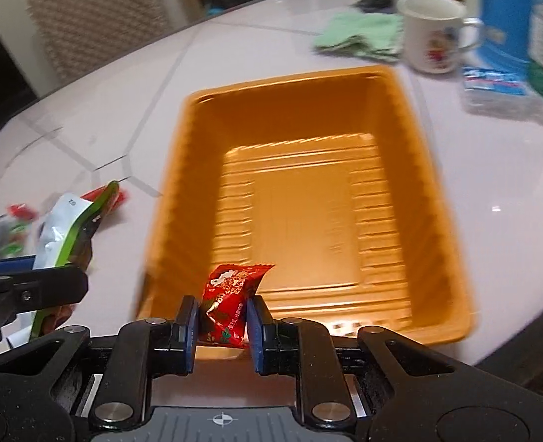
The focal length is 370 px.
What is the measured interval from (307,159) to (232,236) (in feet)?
0.372

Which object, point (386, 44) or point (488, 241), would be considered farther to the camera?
point (386, 44)

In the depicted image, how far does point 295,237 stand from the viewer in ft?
1.060

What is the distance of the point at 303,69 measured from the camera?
0.485 meters

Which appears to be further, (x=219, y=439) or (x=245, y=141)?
(x=245, y=141)

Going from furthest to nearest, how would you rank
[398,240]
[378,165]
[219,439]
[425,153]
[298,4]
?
[298,4] > [378,165] > [398,240] > [425,153] > [219,439]

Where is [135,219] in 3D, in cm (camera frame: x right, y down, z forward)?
(-14.4, -0.2, 37.6)

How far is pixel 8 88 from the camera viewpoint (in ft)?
8.056

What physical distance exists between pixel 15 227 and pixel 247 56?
1.372ft

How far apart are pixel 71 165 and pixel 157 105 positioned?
0.151 m

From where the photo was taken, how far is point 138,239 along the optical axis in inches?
14.12

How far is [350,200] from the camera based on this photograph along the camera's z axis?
0.336 m

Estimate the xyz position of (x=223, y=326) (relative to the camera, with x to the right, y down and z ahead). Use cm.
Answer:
(-1.6, 3.7, 12.5)

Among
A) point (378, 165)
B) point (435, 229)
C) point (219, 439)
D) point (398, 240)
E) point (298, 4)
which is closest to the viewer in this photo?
point (219, 439)

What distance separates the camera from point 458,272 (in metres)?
0.206

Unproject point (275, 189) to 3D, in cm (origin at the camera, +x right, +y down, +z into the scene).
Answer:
(0.4, -3.0, 35.9)

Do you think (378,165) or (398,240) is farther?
(378,165)

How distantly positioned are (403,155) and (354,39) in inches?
9.93

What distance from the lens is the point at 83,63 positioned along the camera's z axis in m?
1.120

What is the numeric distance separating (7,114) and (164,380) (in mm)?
3068

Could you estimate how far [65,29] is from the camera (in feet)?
3.312

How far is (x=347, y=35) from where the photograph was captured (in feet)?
1.579

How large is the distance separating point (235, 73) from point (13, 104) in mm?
2907
